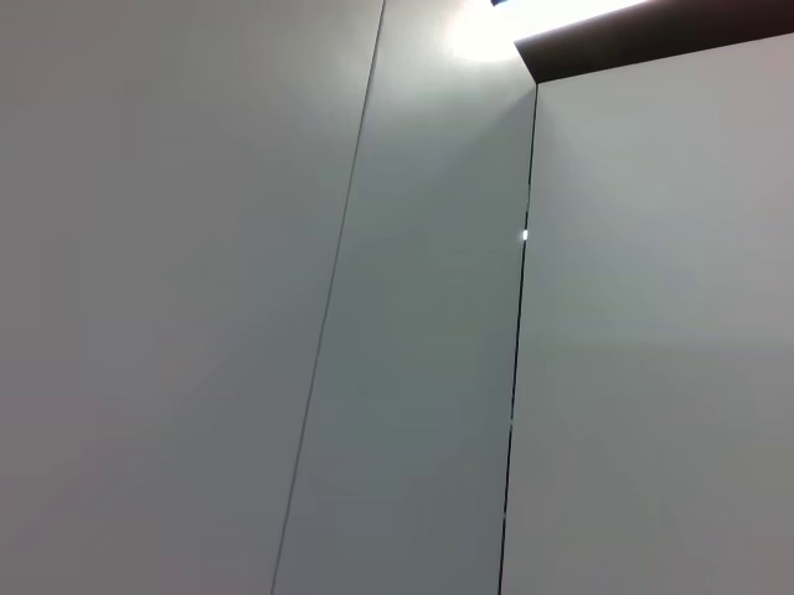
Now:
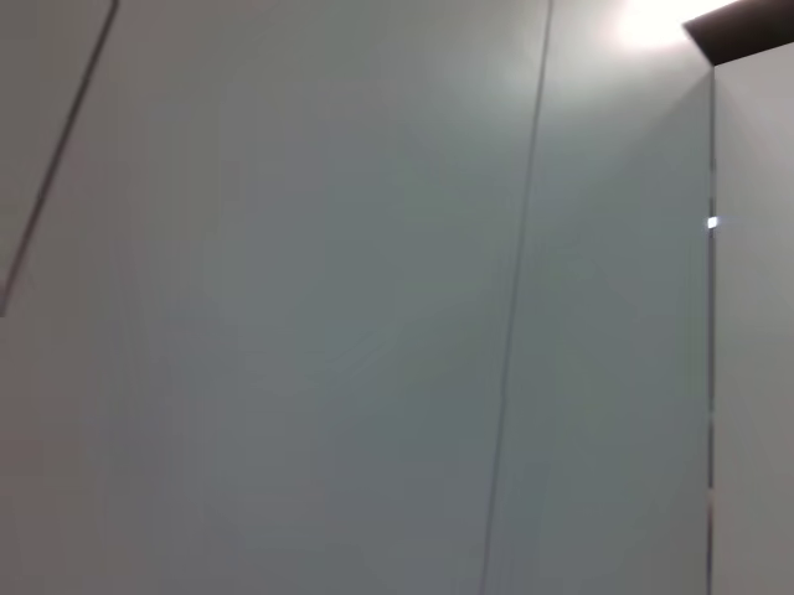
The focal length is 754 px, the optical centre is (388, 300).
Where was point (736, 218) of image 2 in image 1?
[549, 231]
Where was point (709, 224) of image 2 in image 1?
[522, 238]
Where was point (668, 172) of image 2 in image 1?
[490, 185]
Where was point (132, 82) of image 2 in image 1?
out of view
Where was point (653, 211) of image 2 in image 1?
[475, 223]
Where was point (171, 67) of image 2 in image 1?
out of view
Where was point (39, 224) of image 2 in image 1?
out of view
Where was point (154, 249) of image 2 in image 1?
out of view
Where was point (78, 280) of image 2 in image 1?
out of view
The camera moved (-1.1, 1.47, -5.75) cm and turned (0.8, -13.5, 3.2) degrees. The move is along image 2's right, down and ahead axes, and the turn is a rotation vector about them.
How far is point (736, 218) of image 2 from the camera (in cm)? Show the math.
Match in image 1: (549, 231)
Lens distortion: small
Corrected for the turn = (549, 231) rotated by (-0.8, 13.5, -3.2) degrees = (744, 222)
Shift in x = 744 − 736 = 8 px, too small to triangulate
Depth by eye ≈ 103.7 cm
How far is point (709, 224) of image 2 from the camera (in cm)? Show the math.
Match in image 1: (522, 238)
Lens distortion: small
Corrected for the turn = (522, 238) rotated by (-0.8, 13.5, -3.2) degrees = (713, 231)
Shift in y = 231 − 224 = 7 px, too small to triangulate
Depth by eye ≈ 103.1 cm
